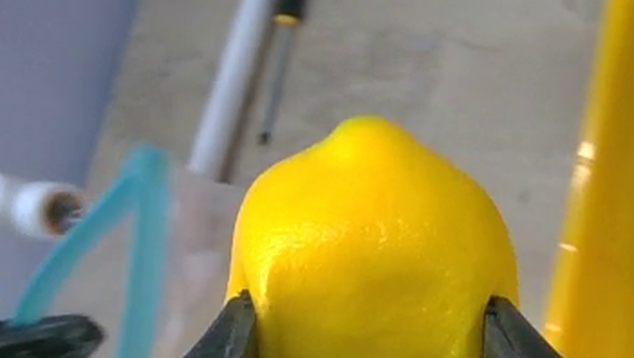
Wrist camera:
distance from camera to the surface at (257, 76): 65 cm.
the surface at (277, 6) camera range: 63 cm.
measured depth of the surface at (564, 284): 36 cm.
viewer distance to the surface at (474, 143): 49 cm.
